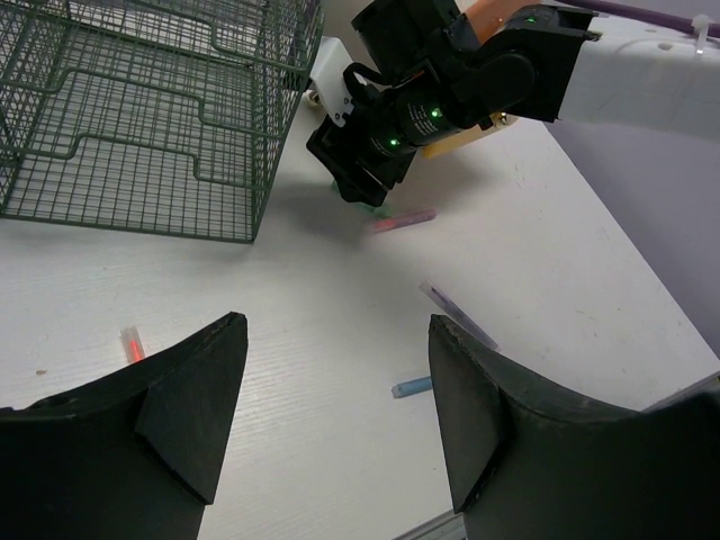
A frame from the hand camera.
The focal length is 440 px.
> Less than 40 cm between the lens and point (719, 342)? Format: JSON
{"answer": false}
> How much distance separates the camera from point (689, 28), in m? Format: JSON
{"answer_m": 0.278}
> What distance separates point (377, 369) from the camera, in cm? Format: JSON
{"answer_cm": 44.5}
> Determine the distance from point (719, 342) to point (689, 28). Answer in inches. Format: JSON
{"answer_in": 25.0}
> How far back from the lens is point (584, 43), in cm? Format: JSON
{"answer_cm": 27.4}
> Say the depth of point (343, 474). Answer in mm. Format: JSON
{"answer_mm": 381}
